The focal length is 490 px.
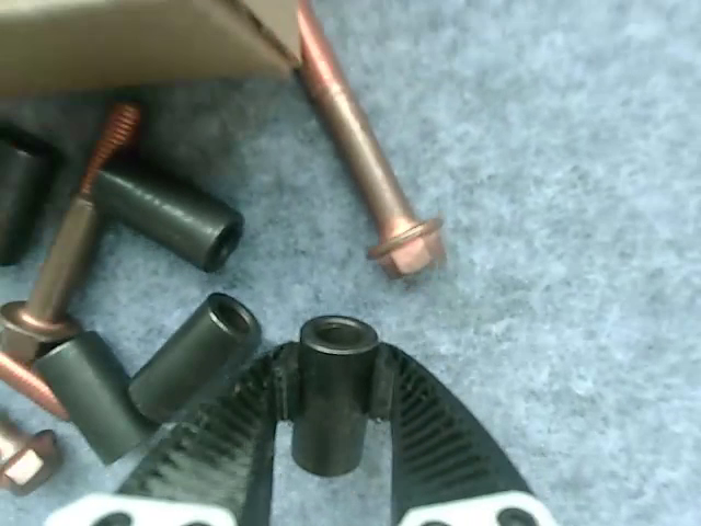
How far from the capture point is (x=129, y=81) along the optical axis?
4.85 inches

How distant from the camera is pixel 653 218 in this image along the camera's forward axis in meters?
0.12

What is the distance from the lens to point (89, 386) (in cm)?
13.4

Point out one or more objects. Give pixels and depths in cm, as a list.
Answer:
- corner bolt (362, 144): 12.0 cm
- held sleeve (331, 411): 11.1 cm

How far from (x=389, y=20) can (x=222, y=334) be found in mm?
88

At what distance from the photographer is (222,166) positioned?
0.13 m

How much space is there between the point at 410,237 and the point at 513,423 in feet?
0.20

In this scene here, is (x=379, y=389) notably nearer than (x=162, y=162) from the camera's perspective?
Yes

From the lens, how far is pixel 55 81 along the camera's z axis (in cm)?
12.0

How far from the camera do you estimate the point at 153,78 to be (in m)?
0.12

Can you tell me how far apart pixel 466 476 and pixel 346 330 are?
4.6 cm

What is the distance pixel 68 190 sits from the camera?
0.14 meters

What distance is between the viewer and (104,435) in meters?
0.13

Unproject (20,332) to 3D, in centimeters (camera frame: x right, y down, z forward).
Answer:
(-9.2, 1.8, 13.2)

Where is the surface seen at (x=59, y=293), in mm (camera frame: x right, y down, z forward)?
(-82, 8, 135)

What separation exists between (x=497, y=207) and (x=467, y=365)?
0.139ft

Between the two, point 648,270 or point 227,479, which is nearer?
point 227,479
